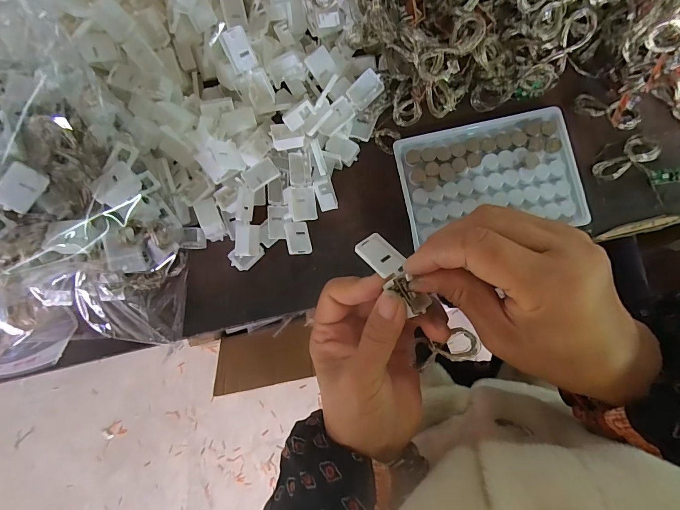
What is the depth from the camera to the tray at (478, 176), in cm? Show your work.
Opposite edges: (404, 201), (577, 164)
Physical span across the line of sight ≈ 13.7 cm
Apparent span = sqrt((577 - 404)^2 + (201 - 164)^2) = 177 px
Focal length ≈ 370 px
Distance from the camera = focal length * physical span / apparent span = 370 * 13.7 / 177 = 28.6 cm
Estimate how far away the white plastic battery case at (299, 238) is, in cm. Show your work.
Opposite edges: (298, 222), (298, 254)
Physical span across the line of sight ≈ 2.7 cm
Apparent span = 254 - 222 = 32 px
Distance from the camera = focal length * physical span / apparent span = 370 * 2.7 / 32 = 31.2 cm
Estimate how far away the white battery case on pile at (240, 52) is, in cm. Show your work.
Opposite edges: (227, 29), (249, 72)
Physical span across the line of sight ≈ 3.4 cm
Apparent span = sqrt((249 - 227)^2 + (72 - 29)^2) = 48 px
Distance from the camera = focal length * physical span / apparent span = 370 * 3.4 / 48 = 26.2 cm
